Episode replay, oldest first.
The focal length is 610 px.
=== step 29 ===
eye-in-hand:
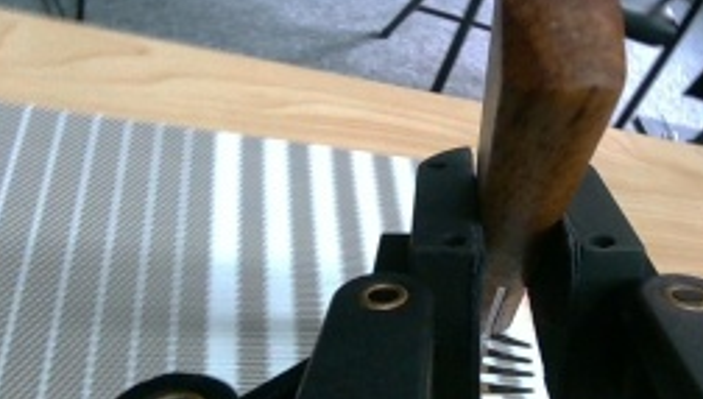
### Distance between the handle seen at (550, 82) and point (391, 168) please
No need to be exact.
I get 27 cm.

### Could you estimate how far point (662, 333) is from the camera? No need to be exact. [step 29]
Its depth is about 6 cm.

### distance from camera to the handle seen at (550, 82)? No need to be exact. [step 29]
I'd say 6 cm.

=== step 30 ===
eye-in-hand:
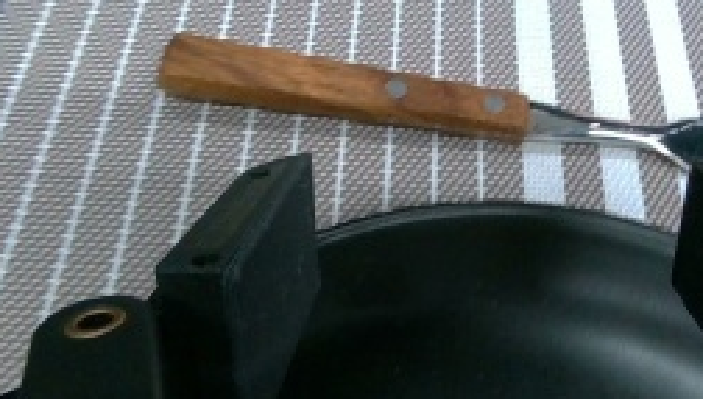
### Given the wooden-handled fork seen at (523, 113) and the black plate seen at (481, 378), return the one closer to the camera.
The black plate is nearer.

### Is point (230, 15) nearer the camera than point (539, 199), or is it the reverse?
Point (539, 199), I think.

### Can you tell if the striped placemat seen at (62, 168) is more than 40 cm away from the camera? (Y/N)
N

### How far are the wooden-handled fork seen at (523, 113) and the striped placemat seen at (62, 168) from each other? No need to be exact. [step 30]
Somewhere around 12 cm.

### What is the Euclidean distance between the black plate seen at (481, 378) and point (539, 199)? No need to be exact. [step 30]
I'd say 5 cm.

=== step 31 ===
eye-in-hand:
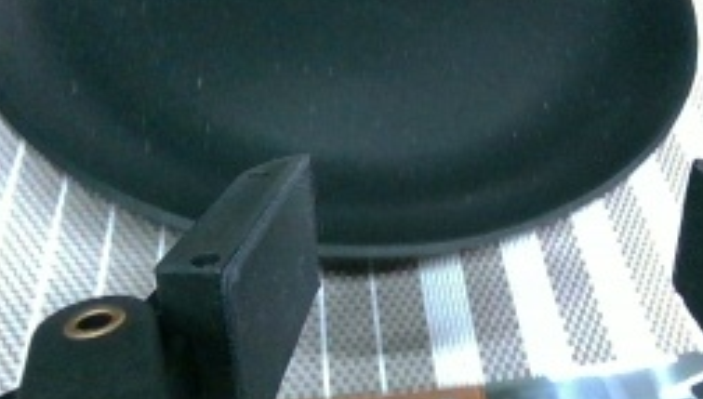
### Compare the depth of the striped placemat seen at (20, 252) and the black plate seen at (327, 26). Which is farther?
It would be the black plate.

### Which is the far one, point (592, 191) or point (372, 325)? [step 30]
I'd go with point (592, 191).

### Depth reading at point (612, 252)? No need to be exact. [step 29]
Roughly 7 cm from the viewpoint.

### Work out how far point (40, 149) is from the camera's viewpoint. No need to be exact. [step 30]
About 17 cm from the camera.

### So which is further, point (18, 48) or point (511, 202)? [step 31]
Farther: point (18, 48)

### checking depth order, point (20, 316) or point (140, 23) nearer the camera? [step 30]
Point (20, 316), by the look of it.

